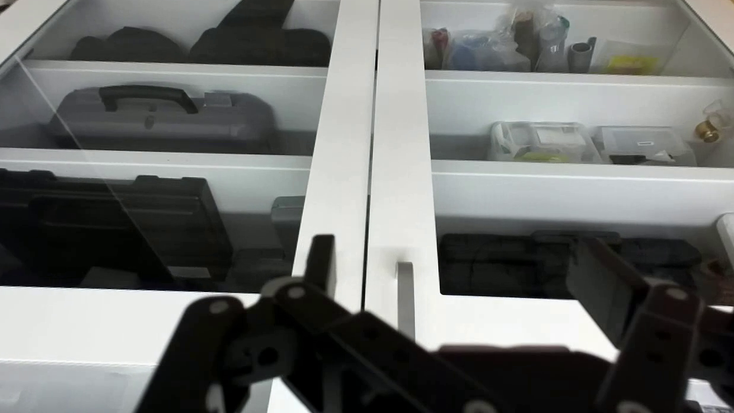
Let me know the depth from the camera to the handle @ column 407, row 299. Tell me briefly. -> Around 0.342 m.
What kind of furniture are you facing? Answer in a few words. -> A white cabinet with shelves
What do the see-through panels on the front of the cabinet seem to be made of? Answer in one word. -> Glass
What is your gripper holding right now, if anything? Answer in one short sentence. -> My gripper isn't holding anything.
